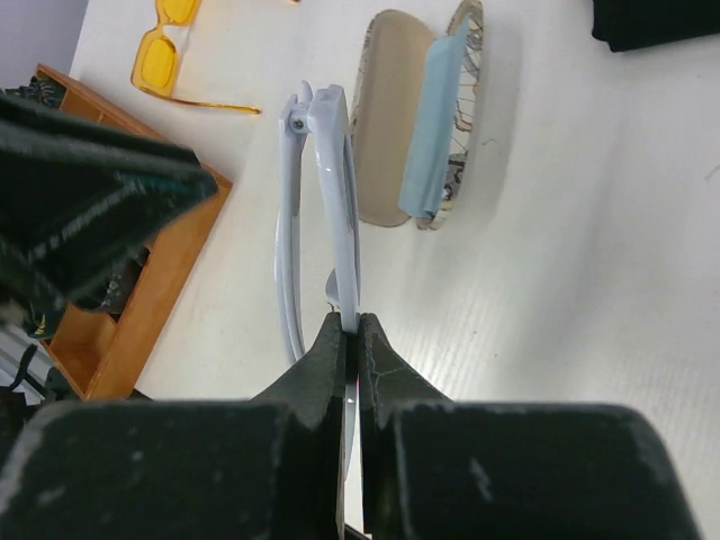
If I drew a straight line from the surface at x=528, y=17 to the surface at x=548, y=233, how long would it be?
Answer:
Straight line: 0.158 m.
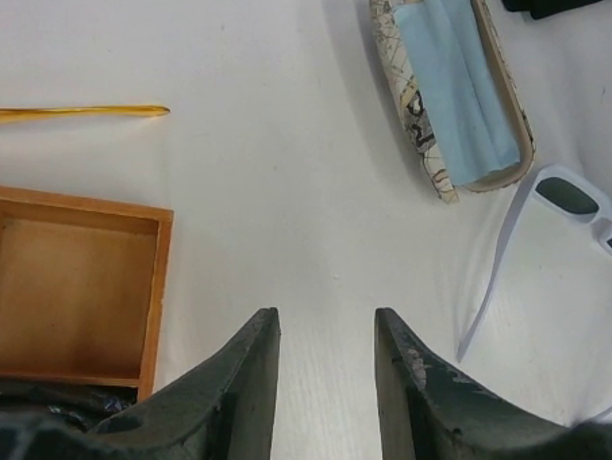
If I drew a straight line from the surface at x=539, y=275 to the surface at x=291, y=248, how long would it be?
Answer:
Straight line: 0.195 m.
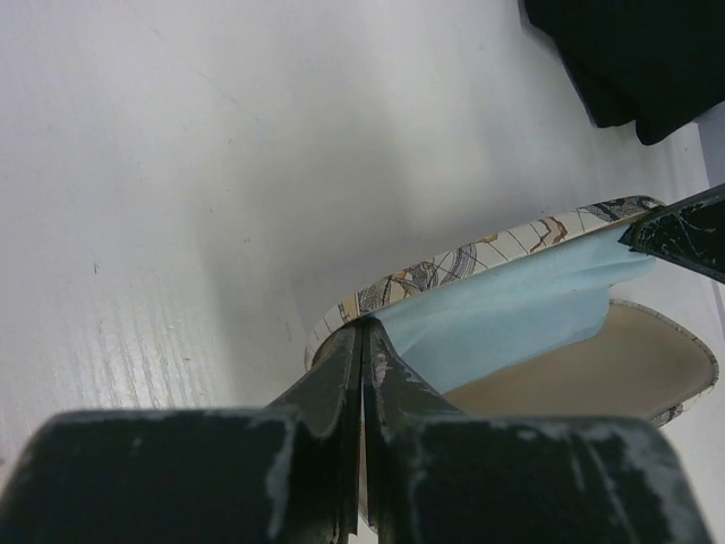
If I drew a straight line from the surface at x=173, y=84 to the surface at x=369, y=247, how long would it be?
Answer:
Straight line: 0.099 m.
